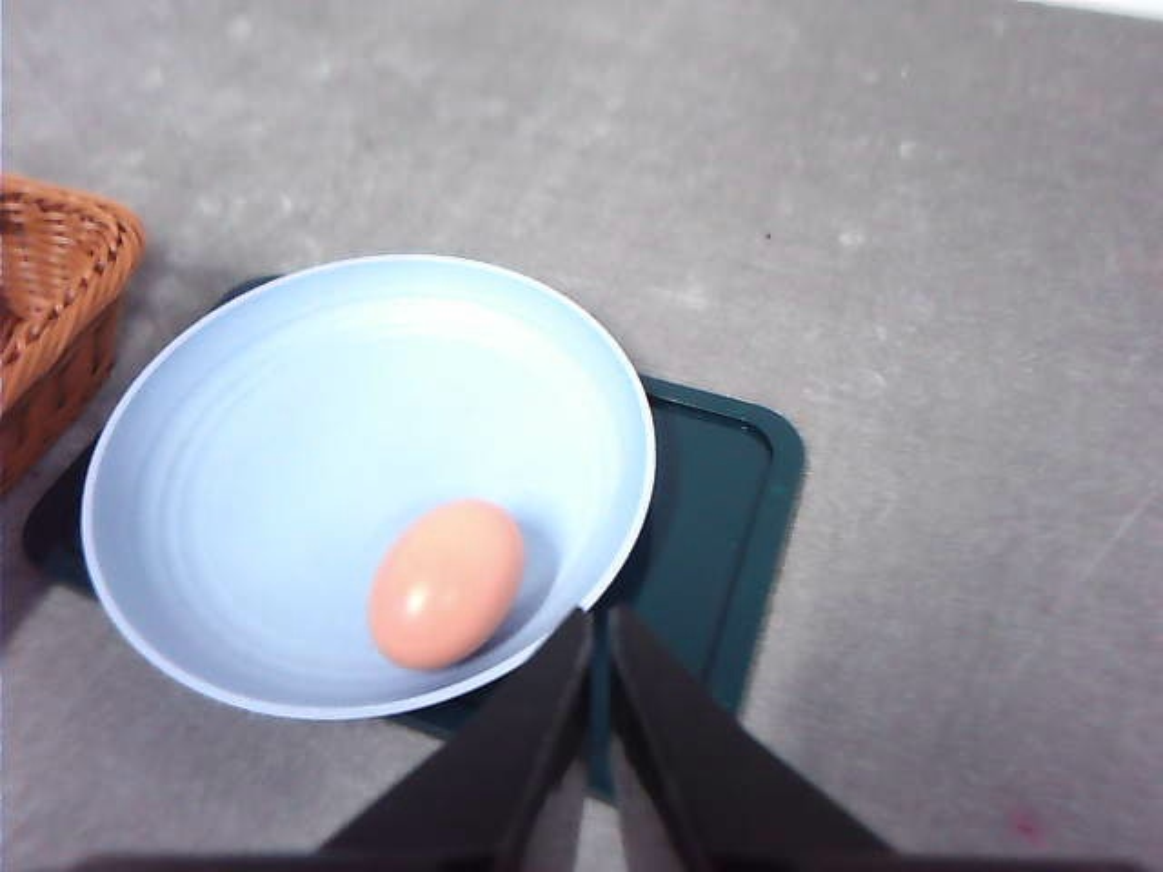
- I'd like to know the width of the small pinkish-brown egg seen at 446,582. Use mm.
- The small pinkish-brown egg seen at 446,582: about 56 millimetres.
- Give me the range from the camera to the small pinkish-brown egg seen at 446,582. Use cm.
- 25.1 centimetres from the camera.
